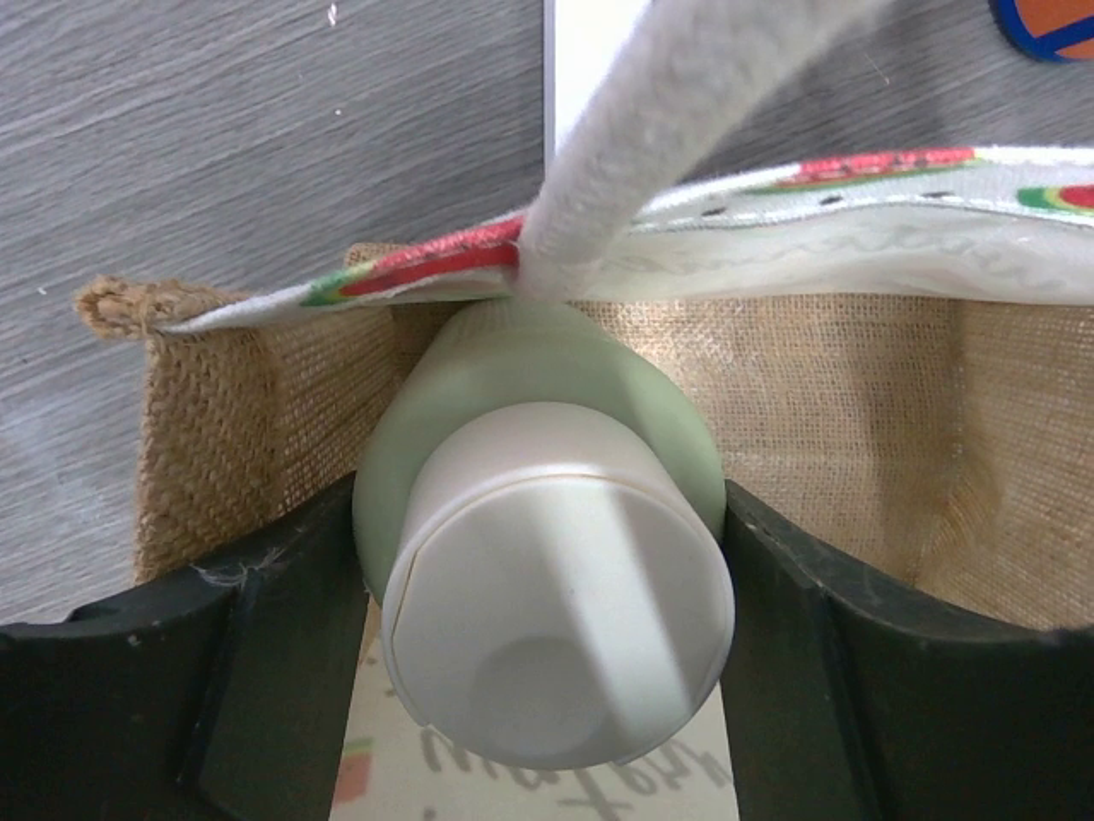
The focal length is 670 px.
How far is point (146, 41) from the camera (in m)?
0.205
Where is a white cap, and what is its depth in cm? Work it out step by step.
Pixel: (559, 597)
Endpoints: (400, 549), (730, 633)
Size in the image = √((730 - 400)² + (633 - 549)²) = 341 px
Real size ≈ 4.9 cm
Depth = focal length × real size / size in the image = 670 × 4.9 / 341 = 9.6 cm
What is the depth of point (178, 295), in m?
0.095
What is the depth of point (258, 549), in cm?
9.8
